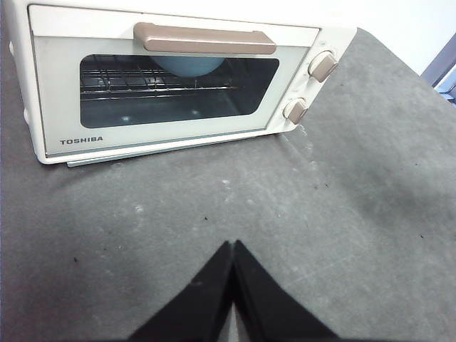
Query: You're trying to reach the bar handle located at column 204, row 39. Move left or right? Reply in plain English.
Result: Left.
Query: Determine whether the bowl located at column 187, row 65 is within 40 cm of the end-effector fingertips. Yes or no?
Result: Yes.
Query: Please report the up or down distance, in the wrist camera image, between the gripper's pointing line and the bar handle located at column 204, row 39. Reply in plain English.
Result: 8.0 cm up in the tool frame.
Query: Along the approach vector, what's the offset from the TCP to the bar handle located at column 204, row 39? Reply in plain English.
Result: Approximately 19.8 cm.
